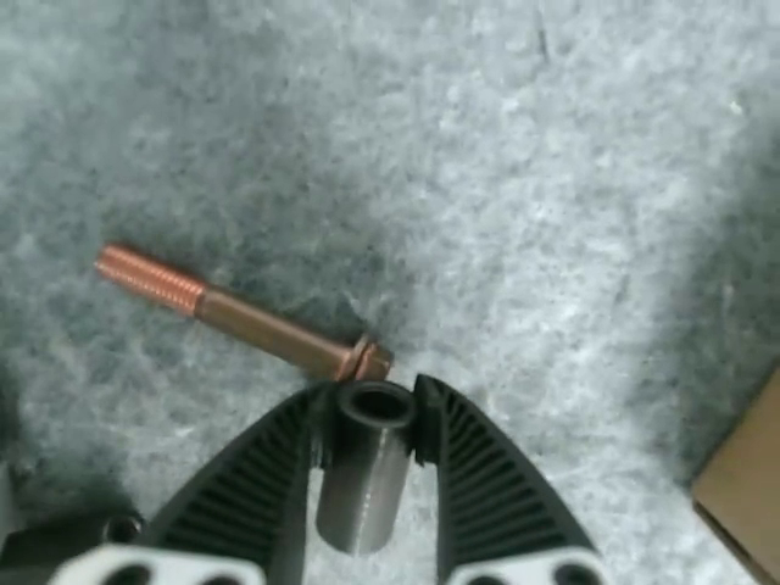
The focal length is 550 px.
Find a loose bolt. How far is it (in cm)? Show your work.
Pixel: (232, 310)
Endpoints: (95, 266), (387, 372)
Size in pixels = √((387 − 95)² + (372 − 266)²) = 311 px
Real size ≈ 7.4 cm
Distance from the camera = focal length × real size ÷ size in pixels = 550 × 7.4 ÷ 311 = 13.1 cm
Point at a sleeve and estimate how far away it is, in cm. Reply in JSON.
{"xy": [361, 477], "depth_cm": 11.2}
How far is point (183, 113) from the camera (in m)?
0.129
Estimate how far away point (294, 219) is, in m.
0.131
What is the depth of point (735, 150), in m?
0.124
